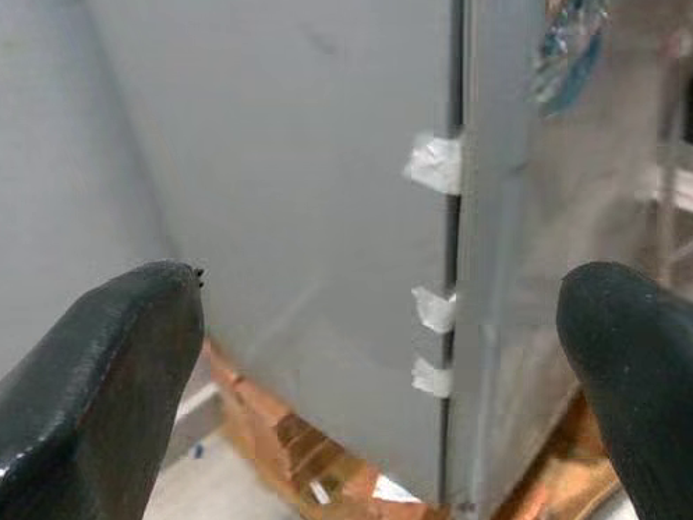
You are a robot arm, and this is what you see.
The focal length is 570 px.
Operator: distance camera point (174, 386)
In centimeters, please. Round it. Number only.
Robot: 9
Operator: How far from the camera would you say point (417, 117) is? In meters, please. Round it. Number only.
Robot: 0.33
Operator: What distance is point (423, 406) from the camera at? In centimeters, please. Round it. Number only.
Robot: 51
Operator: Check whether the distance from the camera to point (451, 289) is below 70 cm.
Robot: Yes.
